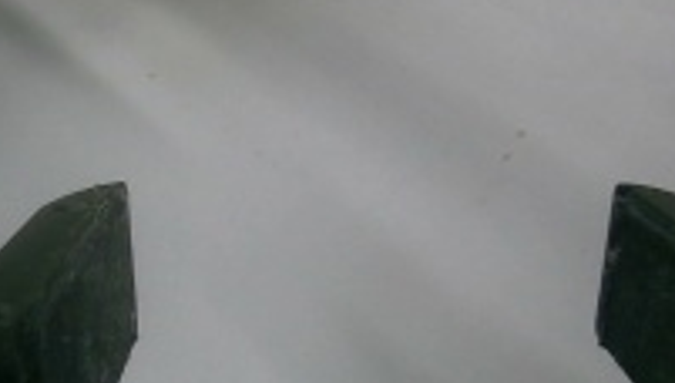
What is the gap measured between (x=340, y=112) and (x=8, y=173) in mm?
100

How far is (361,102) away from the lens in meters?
0.210

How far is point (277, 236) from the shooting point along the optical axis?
0.189 m

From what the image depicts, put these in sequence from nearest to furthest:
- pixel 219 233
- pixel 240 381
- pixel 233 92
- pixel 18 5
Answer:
pixel 240 381 < pixel 219 233 < pixel 233 92 < pixel 18 5

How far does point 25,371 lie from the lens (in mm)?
62

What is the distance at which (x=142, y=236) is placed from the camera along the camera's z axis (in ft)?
0.639

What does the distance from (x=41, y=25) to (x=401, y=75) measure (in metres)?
0.127

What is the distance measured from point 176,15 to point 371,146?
0.287 feet

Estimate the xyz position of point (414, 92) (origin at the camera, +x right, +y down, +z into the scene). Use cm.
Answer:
(2.2, -2.8, 21.0)

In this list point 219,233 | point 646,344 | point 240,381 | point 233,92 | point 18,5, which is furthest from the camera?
point 18,5

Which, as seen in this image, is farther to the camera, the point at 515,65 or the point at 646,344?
the point at 515,65

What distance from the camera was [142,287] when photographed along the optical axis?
186 millimetres

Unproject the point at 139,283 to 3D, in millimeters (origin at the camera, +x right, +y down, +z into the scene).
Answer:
(-51, 24, 187)

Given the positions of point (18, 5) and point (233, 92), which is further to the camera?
point (18, 5)

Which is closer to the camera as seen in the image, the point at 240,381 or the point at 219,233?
the point at 240,381

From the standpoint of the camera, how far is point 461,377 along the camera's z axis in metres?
0.162

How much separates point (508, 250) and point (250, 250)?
6.4 centimetres

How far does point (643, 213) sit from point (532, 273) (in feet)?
0.280

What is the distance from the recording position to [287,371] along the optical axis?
16.8 centimetres

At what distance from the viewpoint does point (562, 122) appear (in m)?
0.197

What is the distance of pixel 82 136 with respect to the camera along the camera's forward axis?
21.7 cm

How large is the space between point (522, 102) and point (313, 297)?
0.079m

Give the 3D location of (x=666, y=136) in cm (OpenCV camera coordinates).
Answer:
(8.5, -1.4, 19.1)
